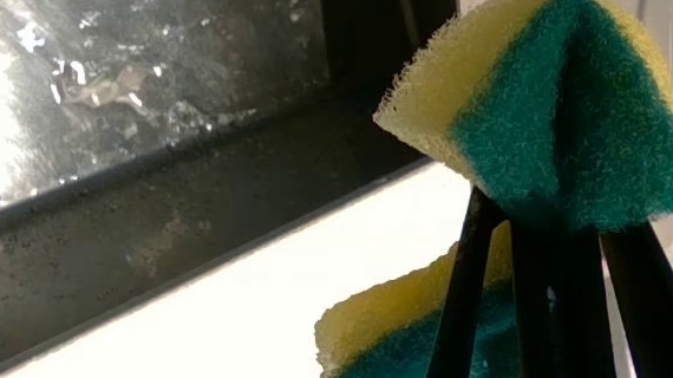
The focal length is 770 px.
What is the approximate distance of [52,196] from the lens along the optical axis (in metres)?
0.603

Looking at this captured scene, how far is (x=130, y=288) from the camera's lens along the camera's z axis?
45.4 centimetres

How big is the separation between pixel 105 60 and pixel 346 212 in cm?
23.6

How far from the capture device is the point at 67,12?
596 mm

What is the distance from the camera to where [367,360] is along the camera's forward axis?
13.3 centimetres

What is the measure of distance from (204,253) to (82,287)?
0.228 ft

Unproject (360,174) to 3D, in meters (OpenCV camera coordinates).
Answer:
(0.018, -0.010, 0.531)

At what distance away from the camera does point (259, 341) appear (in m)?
0.472

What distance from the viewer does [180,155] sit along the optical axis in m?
0.642

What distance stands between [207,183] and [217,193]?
2.7cm

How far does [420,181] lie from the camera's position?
0.528m

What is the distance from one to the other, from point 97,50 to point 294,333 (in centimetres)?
27.2

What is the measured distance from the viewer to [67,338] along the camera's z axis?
420 millimetres

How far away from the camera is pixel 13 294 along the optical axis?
0.483 metres

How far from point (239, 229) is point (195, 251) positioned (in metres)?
0.030

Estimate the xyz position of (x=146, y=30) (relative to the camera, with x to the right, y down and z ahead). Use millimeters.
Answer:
(-140, -121, 625)

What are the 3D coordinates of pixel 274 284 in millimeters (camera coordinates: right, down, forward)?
(-35, 57, 475)

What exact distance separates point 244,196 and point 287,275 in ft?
0.282
